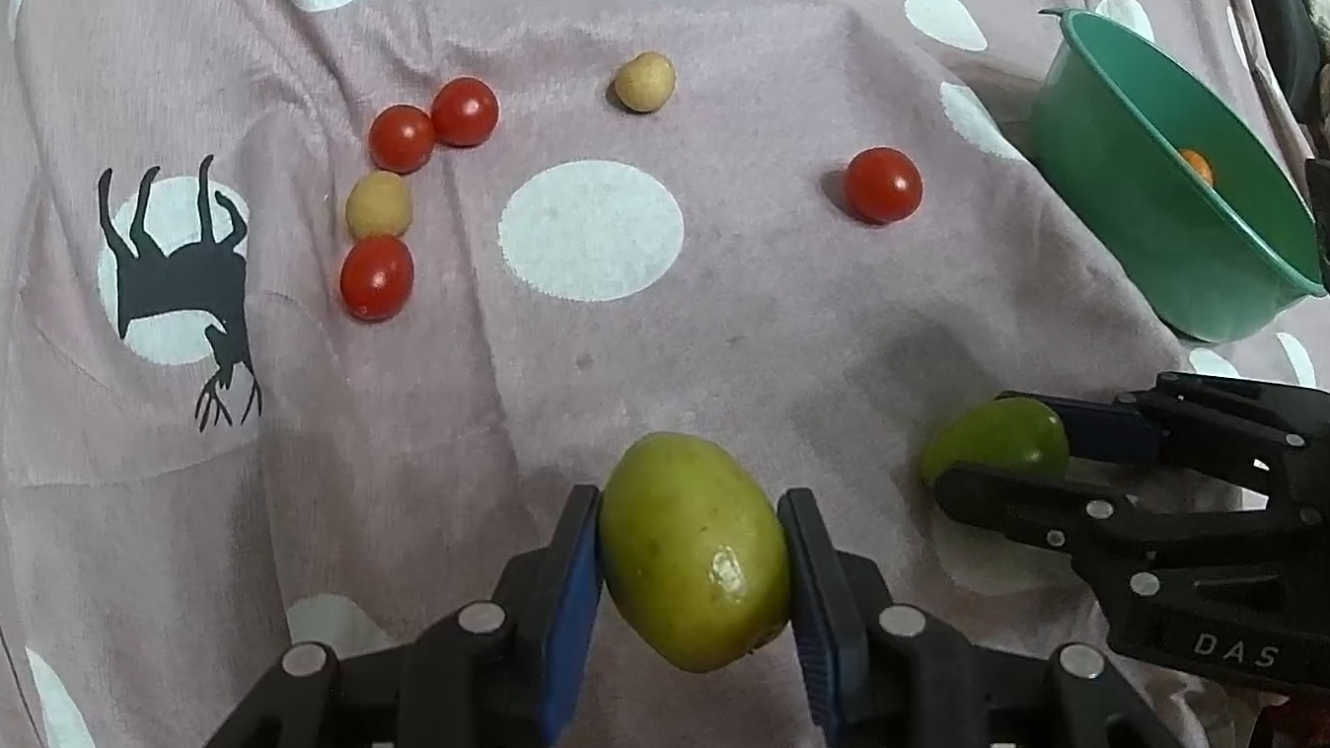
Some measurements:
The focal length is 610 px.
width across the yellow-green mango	3.2 centimetres
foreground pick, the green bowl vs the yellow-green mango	the yellow-green mango
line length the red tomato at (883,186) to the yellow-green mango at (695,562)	17.7 centimetres
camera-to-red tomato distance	22.1 centimetres
